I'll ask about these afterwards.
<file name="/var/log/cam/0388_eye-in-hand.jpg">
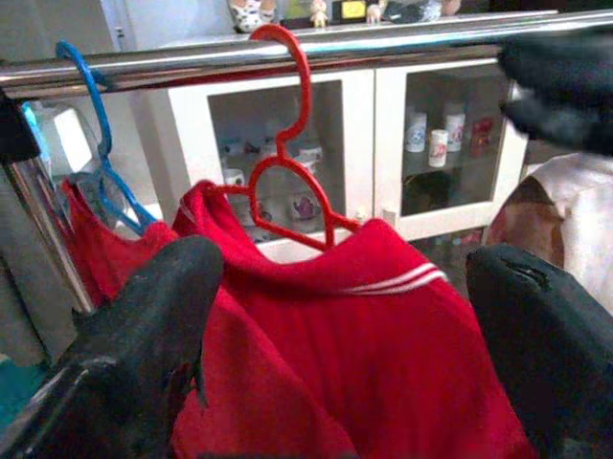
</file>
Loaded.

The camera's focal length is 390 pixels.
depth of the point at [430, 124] Somewhere near 84.7 cm.
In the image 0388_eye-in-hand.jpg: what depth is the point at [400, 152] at I'd say 75.1 cm.
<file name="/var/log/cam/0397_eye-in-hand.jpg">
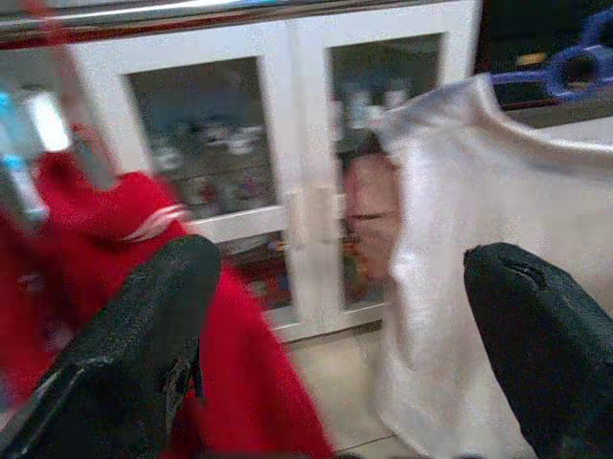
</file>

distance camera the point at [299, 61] The point at [299, 61] sits about 69.2 cm away.
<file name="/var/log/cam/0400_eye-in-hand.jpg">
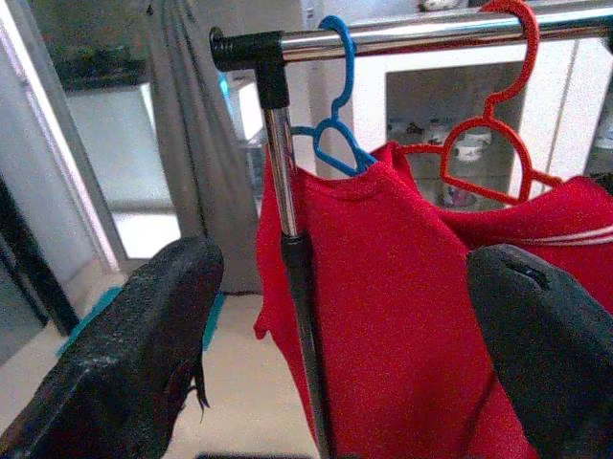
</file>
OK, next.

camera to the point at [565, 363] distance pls Close to 6.7 cm.
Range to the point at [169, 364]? 6.9 cm, roughly.
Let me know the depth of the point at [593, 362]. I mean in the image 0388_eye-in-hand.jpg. About 6.0 cm.
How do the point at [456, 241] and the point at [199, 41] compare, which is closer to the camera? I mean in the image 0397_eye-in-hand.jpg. The point at [456, 241] is in front.
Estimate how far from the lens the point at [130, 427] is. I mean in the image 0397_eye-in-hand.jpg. About 6.4 cm from the camera.
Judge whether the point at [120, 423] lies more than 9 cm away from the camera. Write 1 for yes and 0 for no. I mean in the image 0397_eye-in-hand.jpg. 0
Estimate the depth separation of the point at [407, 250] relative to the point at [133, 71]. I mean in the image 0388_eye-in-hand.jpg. My estimate is 3.4 cm.
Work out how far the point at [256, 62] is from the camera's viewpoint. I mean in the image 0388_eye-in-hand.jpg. The depth is 19.5 cm.
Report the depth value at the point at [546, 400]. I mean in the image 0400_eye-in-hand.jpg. Roughly 7.2 cm.
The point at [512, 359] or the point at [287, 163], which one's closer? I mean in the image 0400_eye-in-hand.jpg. The point at [512, 359] is in front.
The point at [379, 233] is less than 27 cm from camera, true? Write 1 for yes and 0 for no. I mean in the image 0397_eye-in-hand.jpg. 0
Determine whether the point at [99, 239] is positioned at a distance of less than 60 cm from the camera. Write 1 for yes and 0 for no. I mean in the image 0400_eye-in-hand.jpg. 0
